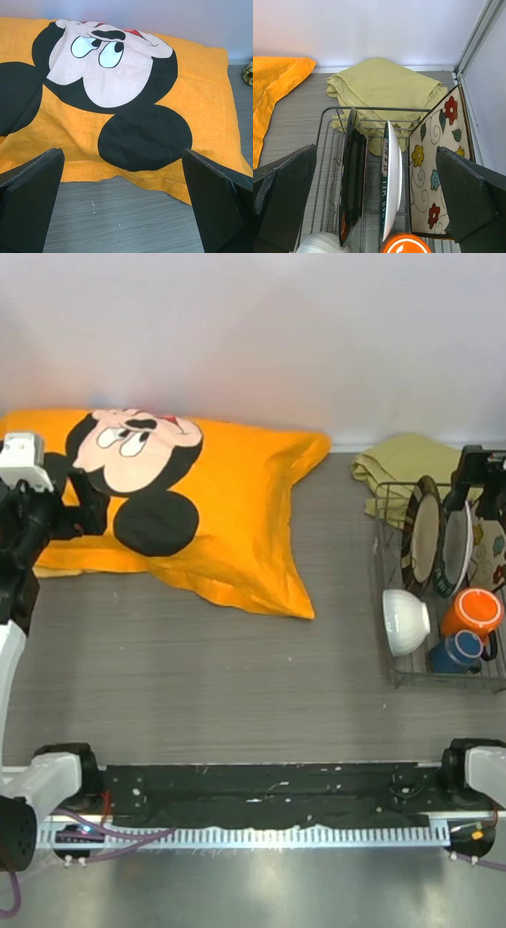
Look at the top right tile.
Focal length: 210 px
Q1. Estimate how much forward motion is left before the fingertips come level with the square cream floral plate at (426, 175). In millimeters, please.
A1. approximately 94 millimeters

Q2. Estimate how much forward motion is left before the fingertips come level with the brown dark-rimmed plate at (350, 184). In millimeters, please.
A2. approximately 25 millimeters

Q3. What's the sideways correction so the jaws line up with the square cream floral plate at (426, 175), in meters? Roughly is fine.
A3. right by 0.09 meters

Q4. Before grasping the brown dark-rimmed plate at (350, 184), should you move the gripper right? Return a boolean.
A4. false

